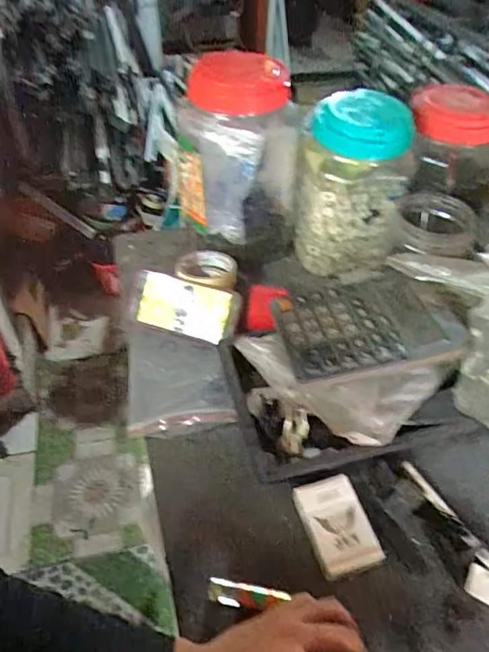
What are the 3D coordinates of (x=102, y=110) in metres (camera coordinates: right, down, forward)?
(-0.422, -0.640, 1.456)

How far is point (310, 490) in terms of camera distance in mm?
529

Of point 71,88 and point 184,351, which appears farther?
point 71,88

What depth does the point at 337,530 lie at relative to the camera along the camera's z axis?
50.0cm

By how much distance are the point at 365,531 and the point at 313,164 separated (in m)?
0.50

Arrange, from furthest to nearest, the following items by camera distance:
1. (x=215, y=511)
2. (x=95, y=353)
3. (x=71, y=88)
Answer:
(x=95, y=353) > (x=71, y=88) > (x=215, y=511)

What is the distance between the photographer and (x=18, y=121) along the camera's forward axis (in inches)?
60.69

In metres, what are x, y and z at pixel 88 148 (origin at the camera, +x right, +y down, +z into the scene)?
(-0.529, -0.602, 1.665)

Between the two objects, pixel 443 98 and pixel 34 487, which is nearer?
pixel 443 98

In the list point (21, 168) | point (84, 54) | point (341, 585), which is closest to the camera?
point (341, 585)

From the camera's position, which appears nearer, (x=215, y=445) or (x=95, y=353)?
(x=215, y=445)

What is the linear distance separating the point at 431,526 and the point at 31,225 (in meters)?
1.95

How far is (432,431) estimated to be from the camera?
561 millimetres

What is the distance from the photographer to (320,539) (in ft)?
1.63

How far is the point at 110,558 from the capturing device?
150.4 cm

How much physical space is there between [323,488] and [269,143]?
1.512ft

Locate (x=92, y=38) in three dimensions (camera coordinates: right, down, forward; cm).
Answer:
(-32.3, -61.1, 104.5)

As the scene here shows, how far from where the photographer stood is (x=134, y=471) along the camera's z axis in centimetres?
165.7

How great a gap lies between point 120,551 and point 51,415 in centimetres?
51.6

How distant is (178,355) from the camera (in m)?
0.68

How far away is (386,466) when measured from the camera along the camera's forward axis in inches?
21.45

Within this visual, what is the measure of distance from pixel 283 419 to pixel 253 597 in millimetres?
185
